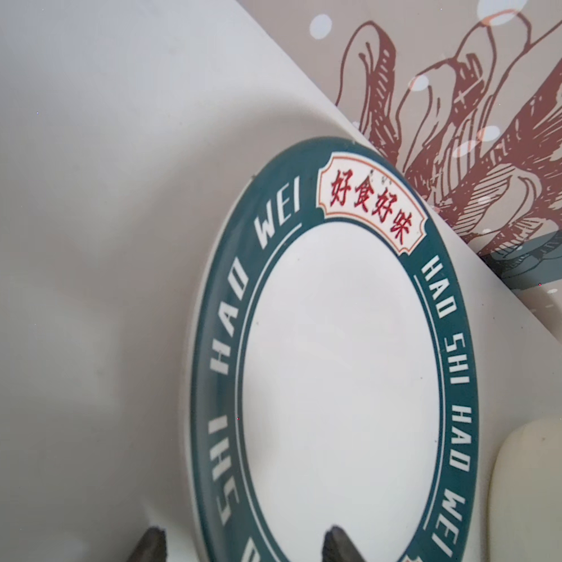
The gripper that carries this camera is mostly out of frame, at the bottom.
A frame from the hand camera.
The plate @ (328, 416): how far in front of the fingers, along the direction the hand points, in meters? Number only. 0.053
From the jaws, how far left or right is the plate @ (328, 416), in meters? 0.033 to the right
